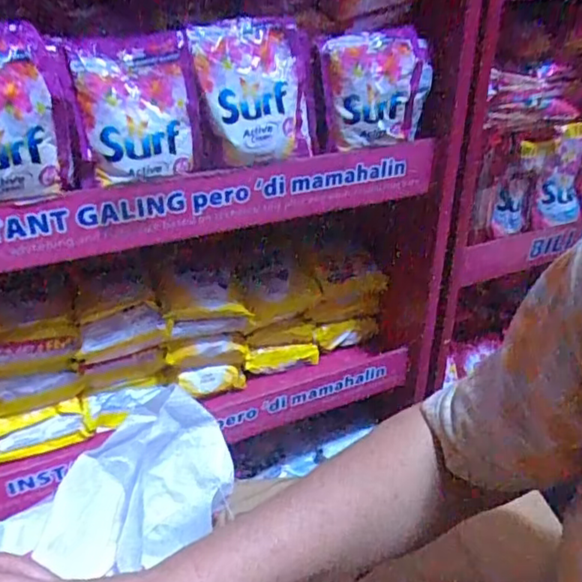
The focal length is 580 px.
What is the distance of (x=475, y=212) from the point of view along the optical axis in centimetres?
63.9

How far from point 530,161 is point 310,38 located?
310mm

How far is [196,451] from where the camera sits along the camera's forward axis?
49.3 cm

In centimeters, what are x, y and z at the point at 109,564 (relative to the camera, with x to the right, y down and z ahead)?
(-15.2, 22.9, 48.2)

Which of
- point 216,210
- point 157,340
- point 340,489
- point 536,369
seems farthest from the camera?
point 157,340

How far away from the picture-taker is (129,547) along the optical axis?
44.4cm

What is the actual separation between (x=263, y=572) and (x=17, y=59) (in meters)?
0.35

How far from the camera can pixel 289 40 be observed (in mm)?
449

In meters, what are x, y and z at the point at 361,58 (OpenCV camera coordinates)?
(0.058, -0.192, 0.475)

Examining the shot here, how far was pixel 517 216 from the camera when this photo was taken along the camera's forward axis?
0.68 m

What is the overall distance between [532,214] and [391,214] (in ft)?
0.74

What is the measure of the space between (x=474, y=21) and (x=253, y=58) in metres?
0.18

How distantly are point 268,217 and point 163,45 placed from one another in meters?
0.15

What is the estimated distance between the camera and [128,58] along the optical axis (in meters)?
0.41

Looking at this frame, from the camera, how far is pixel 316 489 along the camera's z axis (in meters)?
0.36

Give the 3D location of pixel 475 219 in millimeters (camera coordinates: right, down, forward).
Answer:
(206, -80, 645)

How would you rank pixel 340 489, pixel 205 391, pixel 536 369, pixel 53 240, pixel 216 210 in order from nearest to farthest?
pixel 536 369 < pixel 340 489 < pixel 53 240 < pixel 216 210 < pixel 205 391

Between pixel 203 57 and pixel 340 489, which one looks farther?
pixel 203 57

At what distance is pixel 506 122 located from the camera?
1.877ft

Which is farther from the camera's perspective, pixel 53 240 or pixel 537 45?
pixel 537 45

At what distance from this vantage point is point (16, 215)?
398mm

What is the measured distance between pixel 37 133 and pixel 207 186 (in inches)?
4.96

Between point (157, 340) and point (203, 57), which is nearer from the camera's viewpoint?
point (203, 57)
